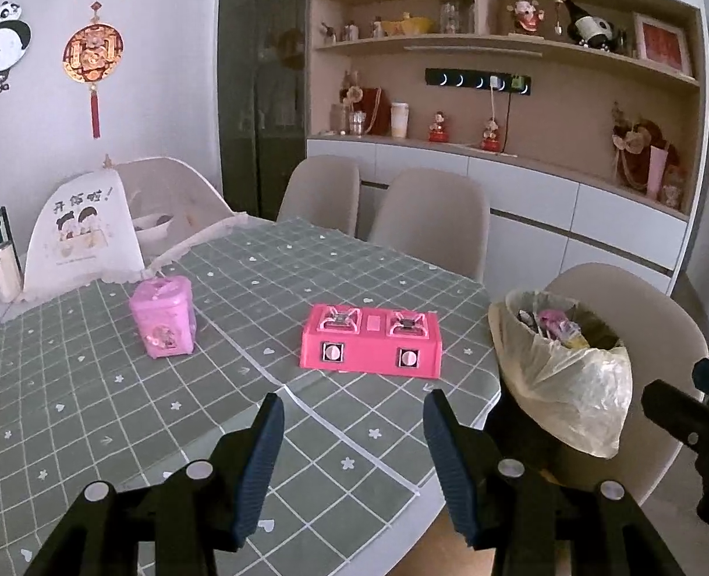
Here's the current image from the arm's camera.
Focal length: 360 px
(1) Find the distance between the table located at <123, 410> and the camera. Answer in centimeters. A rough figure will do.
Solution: 35 cm.
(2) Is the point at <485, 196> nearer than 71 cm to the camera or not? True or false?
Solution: False.
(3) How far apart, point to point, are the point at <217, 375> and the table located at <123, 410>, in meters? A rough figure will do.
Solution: 0.13 m.
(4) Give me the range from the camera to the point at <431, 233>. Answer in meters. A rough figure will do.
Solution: 1.18 m.
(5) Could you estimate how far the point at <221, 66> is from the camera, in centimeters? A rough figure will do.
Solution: 184 cm.
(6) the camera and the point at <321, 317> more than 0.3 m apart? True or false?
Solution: True.
